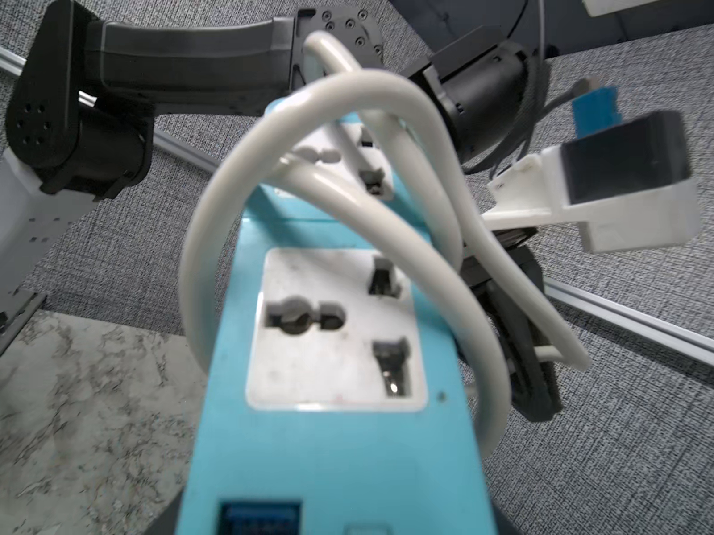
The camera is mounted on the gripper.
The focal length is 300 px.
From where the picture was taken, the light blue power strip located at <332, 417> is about 5.6 cm away.
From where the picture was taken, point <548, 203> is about 17.9 cm away.
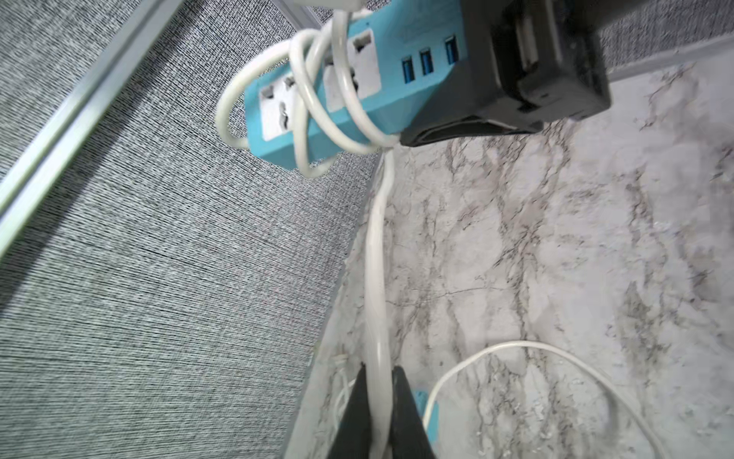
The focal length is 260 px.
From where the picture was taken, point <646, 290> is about 28.4 cm away.
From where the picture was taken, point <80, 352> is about 33.9 cm away.
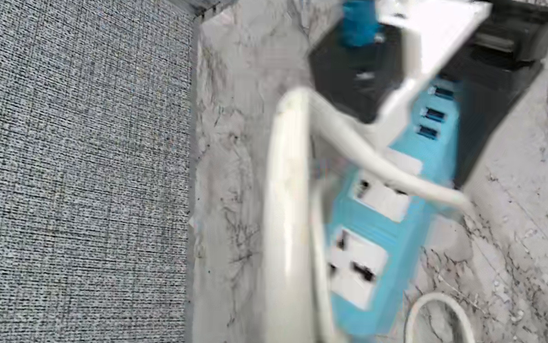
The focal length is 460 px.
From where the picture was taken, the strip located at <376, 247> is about 25.1 cm away.
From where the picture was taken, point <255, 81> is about 65.3 cm away.
